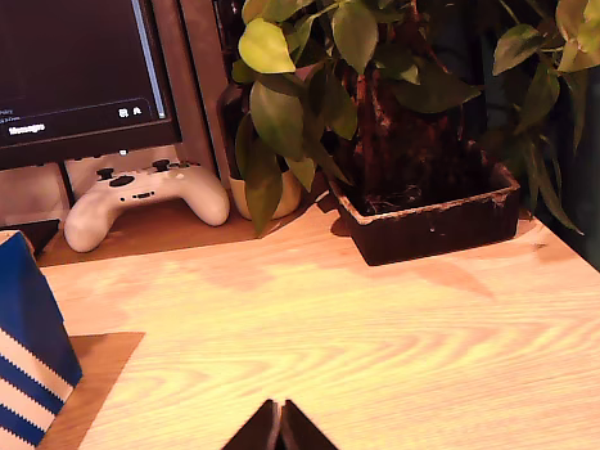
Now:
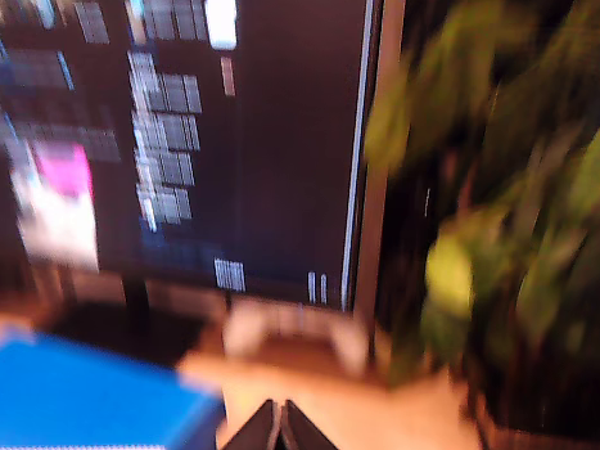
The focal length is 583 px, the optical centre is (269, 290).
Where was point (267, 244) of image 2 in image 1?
[56, 78]
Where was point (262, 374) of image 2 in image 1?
[119, 259]
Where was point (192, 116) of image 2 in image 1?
out of view
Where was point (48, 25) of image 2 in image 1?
out of view
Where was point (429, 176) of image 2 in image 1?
out of view
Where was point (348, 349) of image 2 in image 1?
[206, 207]
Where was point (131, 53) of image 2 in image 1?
out of view
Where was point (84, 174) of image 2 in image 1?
out of view
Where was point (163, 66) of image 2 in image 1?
out of view
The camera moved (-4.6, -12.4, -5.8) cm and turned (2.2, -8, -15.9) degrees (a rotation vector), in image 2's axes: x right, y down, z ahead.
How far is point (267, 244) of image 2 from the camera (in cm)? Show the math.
Match in image 1: (56, 78)
Lens distortion: small
Corrected for the turn = (56, 78) rotated by (-2.2, 8, 15.9) degrees = (205, 72)
Disparity in y = 72 - 244 = -172 px
Pixels from centre = 72 - 290 = -218 px
Depth = (focal length * move down - pixels from centre * move ahead) / disparity = (583 * (-12.4) - (-218) * (-5.8)) / (-172) = (-7229.2 - 1264.4) / (-172) = -8493.6 / (-172) = 49.4 cm
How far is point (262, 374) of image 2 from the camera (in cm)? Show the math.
Match in image 1: (119, 259)
Lens distortion: small
Corrected for the turn = (119, 259) rotated by (-2.2, 8, 15.9) degrees = (213, 254)
Disparity in y = 254 - 374 = -120 px
Pixels from centre = 254 - 290 = -36 px
Depth = (focal length * move down - pixels from centre * move ahead) / disparity = (583 * (-12.4) - (-36) * (-5.8)) / (-120) = (-7229.2 - 208.8) / (-120) = -7438 / (-120) = 62.0 cm
